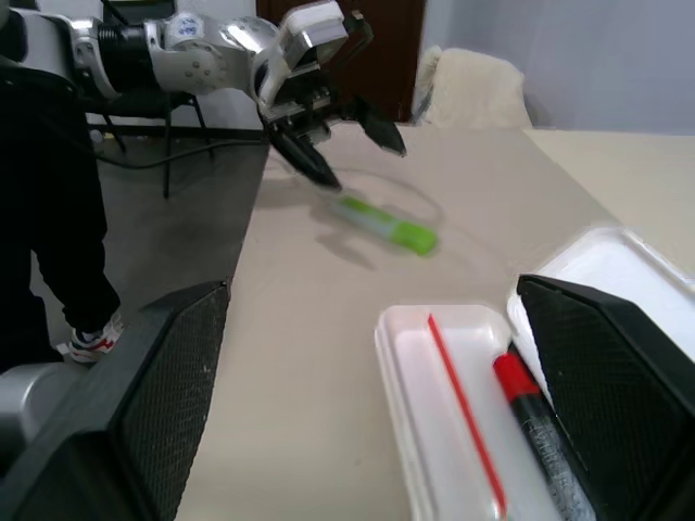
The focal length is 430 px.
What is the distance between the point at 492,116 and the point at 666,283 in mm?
948

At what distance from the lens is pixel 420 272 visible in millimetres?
368

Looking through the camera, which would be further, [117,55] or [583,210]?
[583,210]

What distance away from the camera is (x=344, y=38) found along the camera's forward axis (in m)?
0.310

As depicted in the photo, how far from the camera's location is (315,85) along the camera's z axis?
0.351 metres

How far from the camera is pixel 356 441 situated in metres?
0.235

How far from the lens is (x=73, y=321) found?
3.708 ft

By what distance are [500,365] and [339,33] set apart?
0.835ft

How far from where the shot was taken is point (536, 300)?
9.5cm

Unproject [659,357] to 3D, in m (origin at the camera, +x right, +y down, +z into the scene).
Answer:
(0.048, 0.015, 0.064)

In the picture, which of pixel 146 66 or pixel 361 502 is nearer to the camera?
pixel 361 502

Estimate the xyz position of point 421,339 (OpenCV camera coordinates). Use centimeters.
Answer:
(5.5, 5.5, 29.6)

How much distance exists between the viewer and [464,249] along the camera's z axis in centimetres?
40.0

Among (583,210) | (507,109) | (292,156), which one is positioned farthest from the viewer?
(507,109)

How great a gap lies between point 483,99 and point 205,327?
115.6 cm

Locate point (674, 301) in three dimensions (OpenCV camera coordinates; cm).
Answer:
(17.9, 2.2, 22.7)

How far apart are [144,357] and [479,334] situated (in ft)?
0.896

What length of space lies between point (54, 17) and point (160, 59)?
8.6 cm

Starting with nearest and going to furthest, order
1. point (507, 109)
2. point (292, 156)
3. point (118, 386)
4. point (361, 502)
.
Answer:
point (118, 386)
point (361, 502)
point (292, 156)
point (507, 109)

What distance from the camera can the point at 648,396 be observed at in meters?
0.062

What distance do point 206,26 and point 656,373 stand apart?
0.397 metres

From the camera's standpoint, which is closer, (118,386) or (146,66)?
(118,386)

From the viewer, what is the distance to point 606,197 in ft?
1.631
